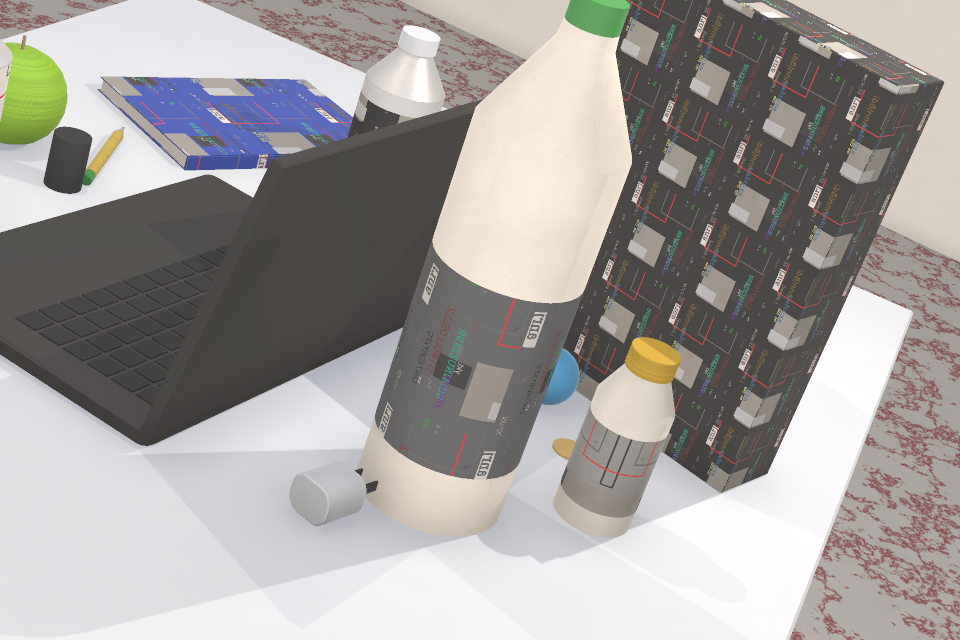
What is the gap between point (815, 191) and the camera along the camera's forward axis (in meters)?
1.04

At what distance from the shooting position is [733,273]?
3.571 feet

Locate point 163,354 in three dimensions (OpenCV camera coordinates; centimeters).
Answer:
(-18.9, 2.1, 103.6)

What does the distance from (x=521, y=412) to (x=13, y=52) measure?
503 millimetres

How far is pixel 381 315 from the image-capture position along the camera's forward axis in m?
1.13

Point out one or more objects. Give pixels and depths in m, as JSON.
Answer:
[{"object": "book", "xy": [228, 118], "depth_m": 1.389}, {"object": "bottle", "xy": [502, 280], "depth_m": 0.907}]

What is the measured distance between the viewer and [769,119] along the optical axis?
105.5 cm

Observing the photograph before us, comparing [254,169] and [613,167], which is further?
[254,169]

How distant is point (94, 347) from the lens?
1019mm

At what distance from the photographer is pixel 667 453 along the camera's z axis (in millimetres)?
1143

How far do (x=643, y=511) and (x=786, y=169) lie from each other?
0.23m

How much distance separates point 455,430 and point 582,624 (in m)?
0.13

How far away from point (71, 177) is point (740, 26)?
1.557 feet

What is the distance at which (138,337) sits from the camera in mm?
1043

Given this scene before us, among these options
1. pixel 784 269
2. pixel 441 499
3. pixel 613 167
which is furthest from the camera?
pixel 784 269

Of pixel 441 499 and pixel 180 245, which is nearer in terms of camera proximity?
pixel 441 499

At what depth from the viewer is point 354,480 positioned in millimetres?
956

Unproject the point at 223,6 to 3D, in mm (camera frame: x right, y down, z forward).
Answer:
(-651, -795, 4392)
